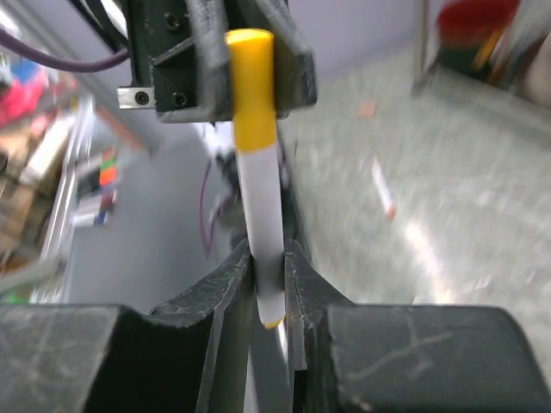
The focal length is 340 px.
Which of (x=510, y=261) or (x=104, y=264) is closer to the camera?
(x=510, y=261)

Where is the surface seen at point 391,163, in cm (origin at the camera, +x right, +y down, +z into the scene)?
(18.5, -7.1, 57.3)

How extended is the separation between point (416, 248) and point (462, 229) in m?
0.069

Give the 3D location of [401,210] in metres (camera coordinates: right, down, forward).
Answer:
(0.184, 0.009, 0.520)

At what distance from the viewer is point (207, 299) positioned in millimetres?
81

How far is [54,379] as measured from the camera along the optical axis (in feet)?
0.098

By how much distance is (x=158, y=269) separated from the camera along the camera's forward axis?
2.030 ft

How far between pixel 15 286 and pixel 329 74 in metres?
0.826

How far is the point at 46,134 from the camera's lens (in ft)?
4.796

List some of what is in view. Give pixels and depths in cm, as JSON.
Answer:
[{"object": "white-barrelled stick pen", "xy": [261, 215], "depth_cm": 11.6}, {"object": "short orange-yellow plastic cap", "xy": [250, 86], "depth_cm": 8.6}]

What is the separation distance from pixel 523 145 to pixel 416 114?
0.574ft

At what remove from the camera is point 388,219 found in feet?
1.704

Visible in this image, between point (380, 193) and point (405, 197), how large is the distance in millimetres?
39

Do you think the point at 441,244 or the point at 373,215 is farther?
the point at 373,215

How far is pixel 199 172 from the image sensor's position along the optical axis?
28.41 inches

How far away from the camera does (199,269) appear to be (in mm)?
587

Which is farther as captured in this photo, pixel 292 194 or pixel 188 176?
pixel 188 176

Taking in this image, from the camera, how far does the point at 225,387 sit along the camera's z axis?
6.9cm
